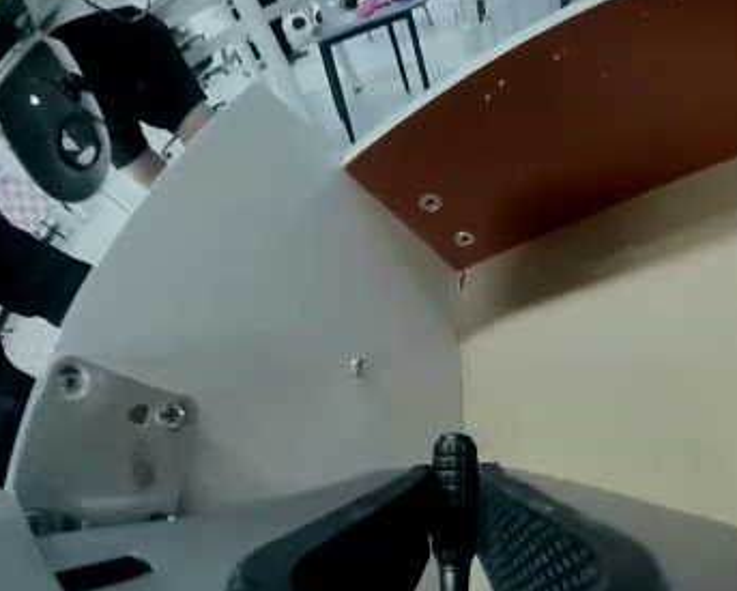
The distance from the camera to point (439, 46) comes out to 1.607 m.
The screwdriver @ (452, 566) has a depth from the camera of 0.093 m.
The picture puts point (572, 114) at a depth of 0.119 m.
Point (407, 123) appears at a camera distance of 0.145 m.
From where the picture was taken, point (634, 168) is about 0.127 m away.
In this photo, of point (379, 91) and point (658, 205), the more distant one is point (379, 91).
